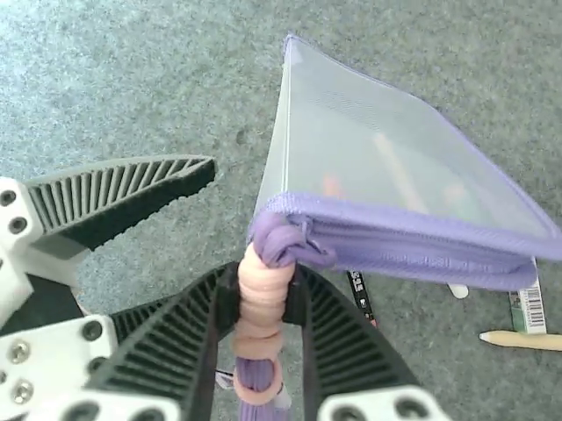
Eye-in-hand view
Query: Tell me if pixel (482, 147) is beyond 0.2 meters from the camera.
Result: yes
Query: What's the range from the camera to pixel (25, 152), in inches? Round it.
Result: ~13 inches
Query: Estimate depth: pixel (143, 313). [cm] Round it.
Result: ~12 centimeters
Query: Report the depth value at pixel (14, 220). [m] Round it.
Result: ~0.12 meters
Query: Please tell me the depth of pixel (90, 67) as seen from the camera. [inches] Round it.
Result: ~13 inches
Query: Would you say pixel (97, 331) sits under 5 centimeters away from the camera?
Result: no
